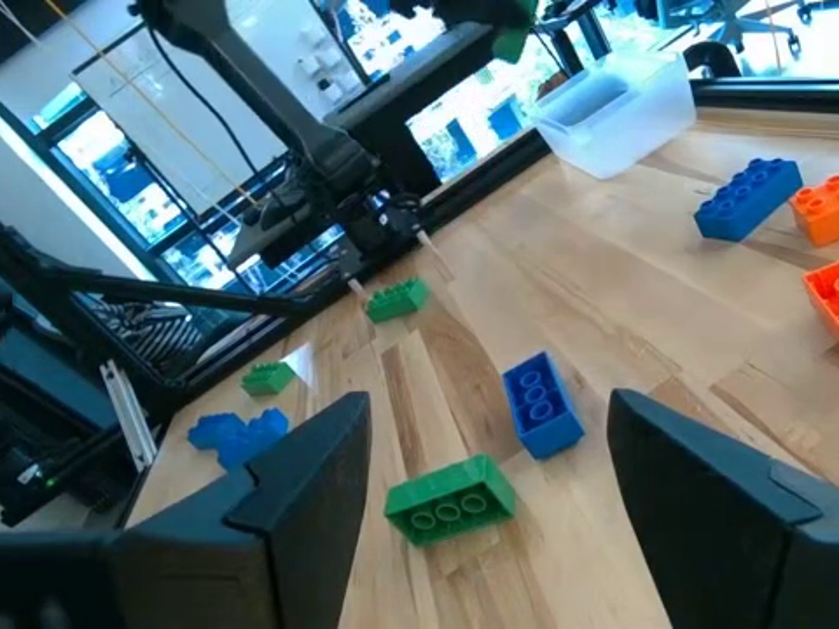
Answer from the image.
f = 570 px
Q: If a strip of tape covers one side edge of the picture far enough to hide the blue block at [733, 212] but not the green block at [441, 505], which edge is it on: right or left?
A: right
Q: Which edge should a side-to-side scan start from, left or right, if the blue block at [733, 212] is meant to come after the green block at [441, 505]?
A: left
